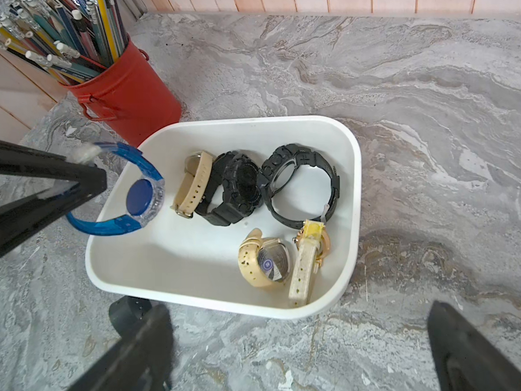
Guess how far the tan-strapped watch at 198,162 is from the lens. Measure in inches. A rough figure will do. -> 14 in
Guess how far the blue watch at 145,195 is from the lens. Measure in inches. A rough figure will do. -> 10 in
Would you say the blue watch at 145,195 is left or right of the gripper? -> left
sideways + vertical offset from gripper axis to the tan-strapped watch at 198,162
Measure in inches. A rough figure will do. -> left: 5 in, down: 3 in
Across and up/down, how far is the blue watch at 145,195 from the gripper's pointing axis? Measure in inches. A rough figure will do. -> left: 5 in, down: 2 in
